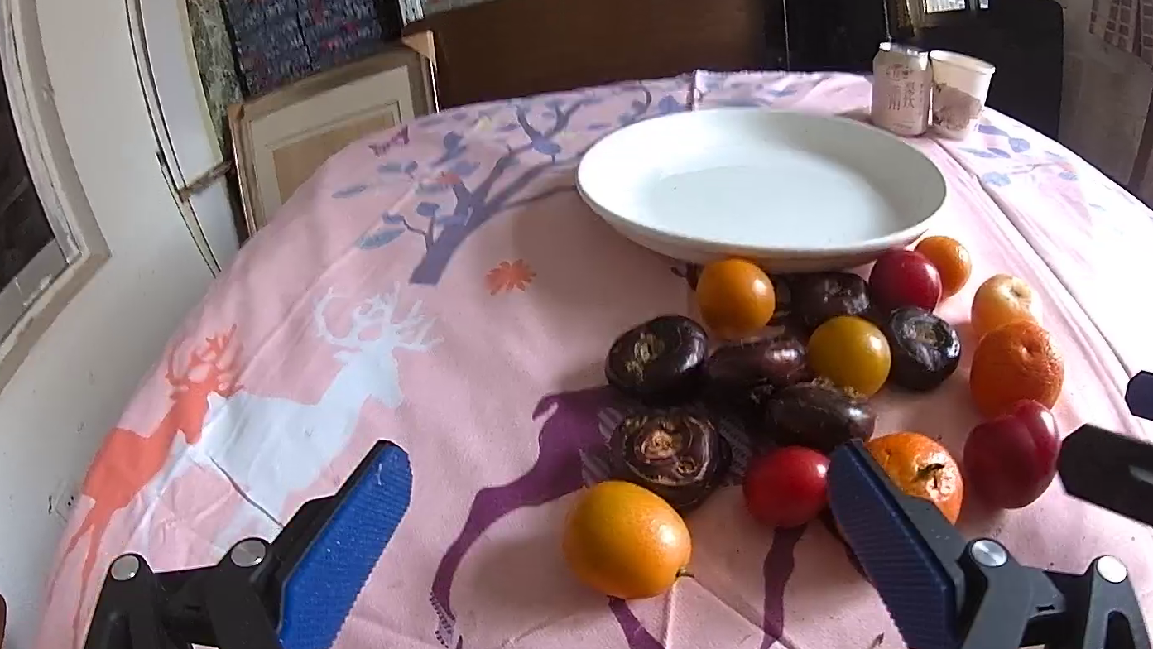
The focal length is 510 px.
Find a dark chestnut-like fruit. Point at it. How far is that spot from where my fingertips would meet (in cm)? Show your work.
Where the fingertips would meet: pixel (617, 437), depth: about 13.1 cm
Dark chestnut-like fruit: pixel (673, 453), depth: about 17.2 cm
Forward = object depth - fingertip depth = 17.2 - 13.1 = 4.1 cm
Right of the fingertips: about 1.9 cm
Down from the fingertips: about 1.7 cm
Distance = sqrt(forward^2 + right^2 + down^2) = sqrt(4.1^2 + 1.9^2 + 1.7^2) = 4.8 cm
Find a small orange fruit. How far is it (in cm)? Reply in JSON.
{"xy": [921, 468], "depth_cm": 13.1}
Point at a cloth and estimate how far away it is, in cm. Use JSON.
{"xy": [439, 300], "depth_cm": 29.6}
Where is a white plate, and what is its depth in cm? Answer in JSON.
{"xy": [792, 191], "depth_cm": 34.8}
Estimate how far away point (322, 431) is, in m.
0.214
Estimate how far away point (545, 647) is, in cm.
13.4
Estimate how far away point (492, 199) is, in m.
0.397
